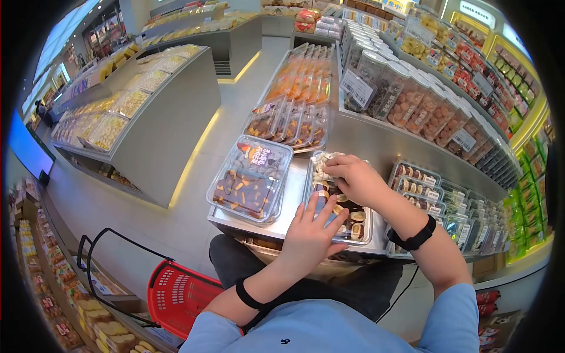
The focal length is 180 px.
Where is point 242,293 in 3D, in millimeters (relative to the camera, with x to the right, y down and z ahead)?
(-82, 220, 310)

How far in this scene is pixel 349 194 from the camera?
32.9 cm

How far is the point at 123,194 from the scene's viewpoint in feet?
3.22

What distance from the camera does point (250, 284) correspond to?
1.015 ft

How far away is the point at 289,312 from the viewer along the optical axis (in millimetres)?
334

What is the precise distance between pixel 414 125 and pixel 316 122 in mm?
303

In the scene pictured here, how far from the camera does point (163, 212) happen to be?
1.08m

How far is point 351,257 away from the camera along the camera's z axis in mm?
868

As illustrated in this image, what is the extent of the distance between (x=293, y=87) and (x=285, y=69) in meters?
0.23

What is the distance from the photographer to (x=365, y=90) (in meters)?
0.32

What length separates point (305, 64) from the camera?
71.8 cm

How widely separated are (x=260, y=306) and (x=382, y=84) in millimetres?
622

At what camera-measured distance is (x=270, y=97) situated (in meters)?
0.65

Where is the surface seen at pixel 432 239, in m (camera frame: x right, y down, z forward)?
(0.246, 0.092, 0.216)

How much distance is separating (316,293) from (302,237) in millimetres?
311

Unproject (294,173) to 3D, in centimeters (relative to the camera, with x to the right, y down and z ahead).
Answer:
(3.3, -3.3, 55.1)
